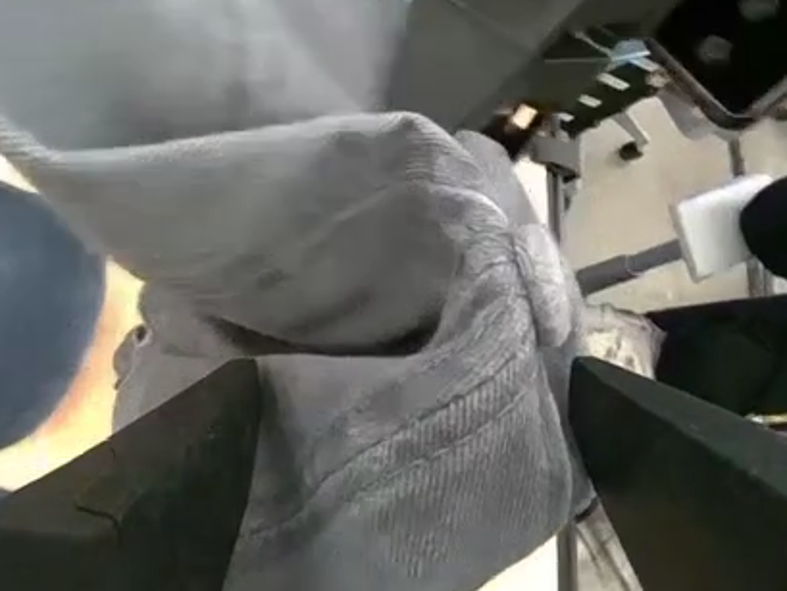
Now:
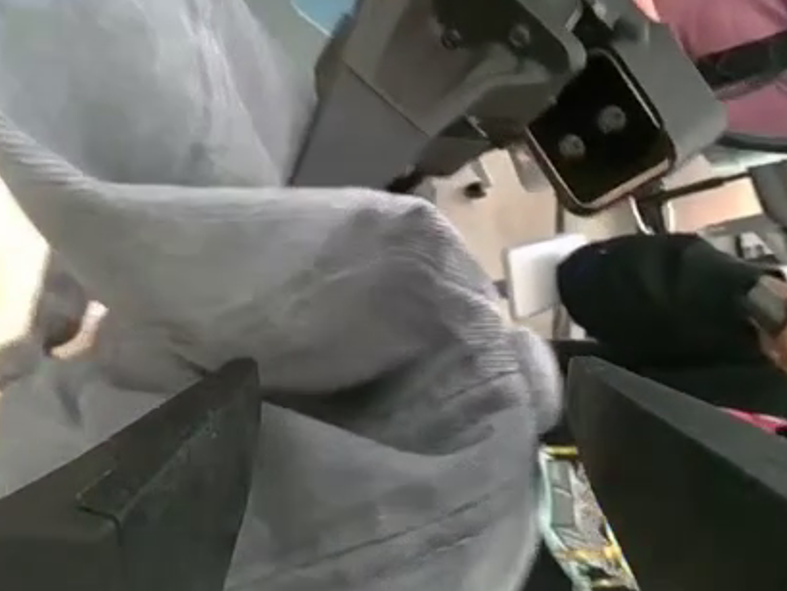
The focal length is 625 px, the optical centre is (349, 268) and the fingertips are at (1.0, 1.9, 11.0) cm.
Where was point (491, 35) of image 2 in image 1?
out of view
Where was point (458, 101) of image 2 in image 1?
[561, 4]
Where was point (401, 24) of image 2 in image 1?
out of view
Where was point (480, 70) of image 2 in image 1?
out of view
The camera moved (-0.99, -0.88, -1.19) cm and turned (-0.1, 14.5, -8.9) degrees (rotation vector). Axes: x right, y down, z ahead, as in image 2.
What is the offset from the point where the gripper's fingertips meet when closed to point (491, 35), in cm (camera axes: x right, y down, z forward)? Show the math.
Same point in image 1: out of view, so can't triangulate
Depth ≈ 15.9 cm
Right of the camera = (x - centre x) · depth / focal length = (491 - 349) · 15.9 / 625 = 3.6 cm
Down from the camera = (y - centre y) · depth / focal length = (35 - 268) · 15.9 / 625 = -5.9 cm
Offset = (right, down, depth) - fingertips = (3.6, -5.9, 15.9) - (1.0, 1.9, 11.0) = (2.6, -7.8, 4.9) cm
Would the fingertips close on that exact spot? no
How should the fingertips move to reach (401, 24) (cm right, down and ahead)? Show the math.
Same point in image 1: out of view, so can't triangulate
Depth ≈ 15.6 cm
Right of the camera = (x - centre x) · depth / focal length = (401 - 349) · 15.6 / 625 = 1.3 cm
Down from the camera = (y - centre y) · depth / focal length = (24 - 268) · 15.6 / 625 = -6.1 cm
Offset = (right, down, depth) - fingertips = (1.3, -6.1, 15.6) - (1.0, 1.9, 11.0) = (0.3, -8.0, 4.6) cm
Would the fingertips close on that exact spot? no
